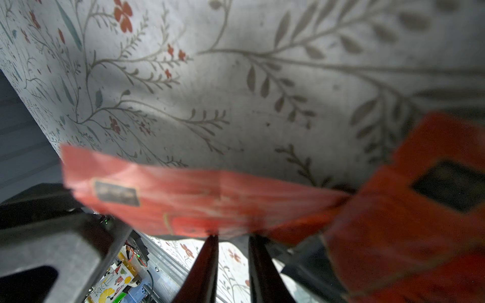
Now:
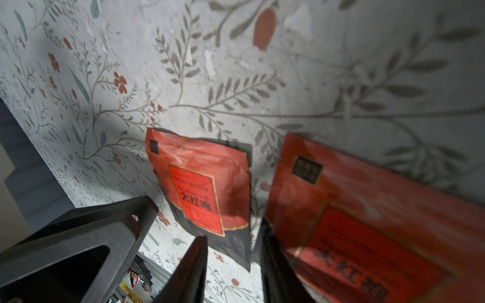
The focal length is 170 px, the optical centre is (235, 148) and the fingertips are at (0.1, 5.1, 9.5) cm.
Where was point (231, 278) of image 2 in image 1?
[245, 279]
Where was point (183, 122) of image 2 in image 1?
[217, 80]
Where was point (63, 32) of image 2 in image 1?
out of view
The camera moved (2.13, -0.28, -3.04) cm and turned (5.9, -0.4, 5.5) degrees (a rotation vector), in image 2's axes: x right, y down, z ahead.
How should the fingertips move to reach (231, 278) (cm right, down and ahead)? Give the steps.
In image 1: (245, 279)
Lens distortion: small
With the camera's turn undone = (245, 279) rotated by (-5.9, 0.4, -5.5) degrees = (262, 308)
Shift in x = 262 - 231 = 31 px
Pixels from centre = 262 - 235 = 27 px
Depth = (focal length * move right - pixels from centre * move ahead) / shift = (170 * 2.13 - 27 * (-3.04)) / 31 = (362.1 - (-82.08)) / 31 = 444.18 / 31 = 14.3 cm
Right of the camera ~ -0.3 cm
Down from the camera ~ 10.2 cm
Offset = (right, down, depth) - fingertips = (-0.3, 10.2, 14.3) - (0.1, 5.1, 9.5) = (-0.4, 5.1, 4.8) cm
Between the fingers? no
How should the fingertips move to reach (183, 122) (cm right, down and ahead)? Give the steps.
In image 1: (217, 80)
Lens distortion: small
With the camera's turn undone = (217, 80) rotated by (-5.9, 0.4, -5.5) degrees = (213, 101)
Shift in x = 213 - 183 = 30 px
Pixels from centre = 213 - 235 = -22 px
Depth = (focal length * move right - pixels from centre * move ahead) / shift = (170 * 2.13 - (-22) * (-3.04)) / 30 = (362.1 - 66.88) / 30 = 295.22 / 30 = 9.8 cm
Right of the camera = (x - centre x) * depth / focal length = (183 - 235) * 9.8 / 170 = -3.0 cm
Down from the camera = (y - centre y) * depth / focal length = (122 - 148) * 9.8 / 170 = -1.5 cm
Offset = (right, down, depth) - fingertips = (-3.0, -1.5, 9.8) - (0.1, 5.1, 9.5) = (-3.1, -6.6, 0.3) cm
Between the fingers? no
